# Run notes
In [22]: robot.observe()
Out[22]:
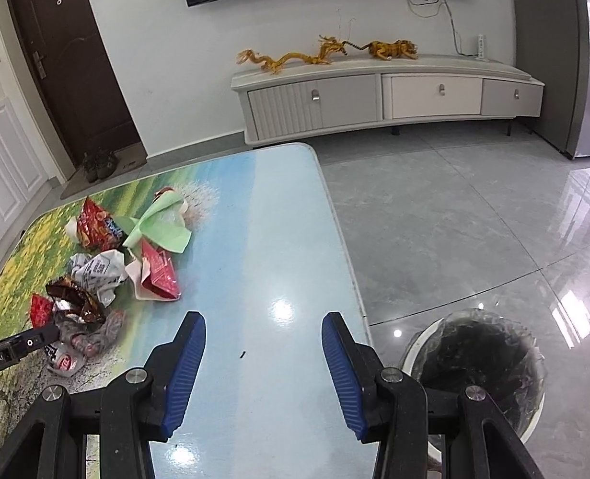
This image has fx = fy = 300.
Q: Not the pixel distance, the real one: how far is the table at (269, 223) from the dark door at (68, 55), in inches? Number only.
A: 92.9
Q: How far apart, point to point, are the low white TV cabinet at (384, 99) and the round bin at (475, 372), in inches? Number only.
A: 45.7
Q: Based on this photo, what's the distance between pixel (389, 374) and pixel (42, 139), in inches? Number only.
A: 101.1
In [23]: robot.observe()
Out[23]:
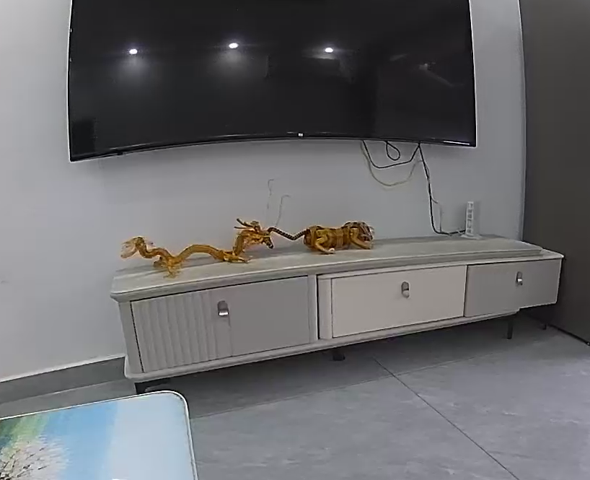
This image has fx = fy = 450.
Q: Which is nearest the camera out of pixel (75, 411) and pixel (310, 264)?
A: pixel (75, 411)
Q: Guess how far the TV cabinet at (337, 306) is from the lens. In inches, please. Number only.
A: 58.0
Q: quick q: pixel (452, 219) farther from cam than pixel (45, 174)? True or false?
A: true
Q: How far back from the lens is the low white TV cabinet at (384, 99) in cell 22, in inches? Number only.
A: 46.9
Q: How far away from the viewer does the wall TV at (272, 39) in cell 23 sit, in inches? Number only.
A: 58.4
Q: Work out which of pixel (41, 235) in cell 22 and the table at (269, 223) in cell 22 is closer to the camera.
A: table at (269, 223) in cell 22
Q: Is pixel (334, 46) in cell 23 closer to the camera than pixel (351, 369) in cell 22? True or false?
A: false
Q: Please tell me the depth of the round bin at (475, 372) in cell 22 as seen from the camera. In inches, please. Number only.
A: 17.0
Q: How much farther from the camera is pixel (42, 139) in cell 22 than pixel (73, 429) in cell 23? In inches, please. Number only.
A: 44.4
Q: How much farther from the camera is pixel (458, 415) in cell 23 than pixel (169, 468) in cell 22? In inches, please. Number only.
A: 41.7
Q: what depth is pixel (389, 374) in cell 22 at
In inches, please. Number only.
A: 3.1
